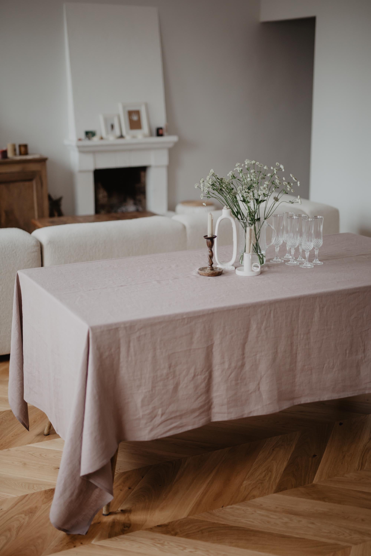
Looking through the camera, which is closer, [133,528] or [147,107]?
[133,528]

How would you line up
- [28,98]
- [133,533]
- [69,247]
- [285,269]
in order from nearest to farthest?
[133,533] → [285,269] → [69,247] → [28,98]

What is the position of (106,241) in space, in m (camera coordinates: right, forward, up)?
(-0.44, 3.11, 0.20)

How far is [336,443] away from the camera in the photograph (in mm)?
2453

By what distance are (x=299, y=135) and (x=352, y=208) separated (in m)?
2.16

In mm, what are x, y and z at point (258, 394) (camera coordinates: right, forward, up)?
(266, 2049, -425)

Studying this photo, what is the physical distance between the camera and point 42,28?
5.57 m

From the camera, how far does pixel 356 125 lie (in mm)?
4938

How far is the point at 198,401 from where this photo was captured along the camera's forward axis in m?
1.97

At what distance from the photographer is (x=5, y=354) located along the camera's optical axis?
3342 millimetres

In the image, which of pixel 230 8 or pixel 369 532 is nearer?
pixel 369 532

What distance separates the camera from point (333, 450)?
2.40 m

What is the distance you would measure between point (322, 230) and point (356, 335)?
1.54m

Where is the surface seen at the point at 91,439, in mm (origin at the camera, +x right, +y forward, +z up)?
(-290, 1742, -500)

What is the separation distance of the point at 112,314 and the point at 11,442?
1.01 meters

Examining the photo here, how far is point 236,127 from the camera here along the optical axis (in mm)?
6648

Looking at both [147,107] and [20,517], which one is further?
[147,107]

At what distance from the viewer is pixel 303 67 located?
6.75 meters

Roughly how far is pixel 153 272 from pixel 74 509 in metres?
0.96

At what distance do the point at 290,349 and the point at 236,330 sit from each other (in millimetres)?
246

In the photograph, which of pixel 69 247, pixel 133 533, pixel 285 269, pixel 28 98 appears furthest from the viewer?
pixel 28 98

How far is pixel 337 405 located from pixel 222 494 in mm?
935

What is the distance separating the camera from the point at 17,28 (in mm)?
5492
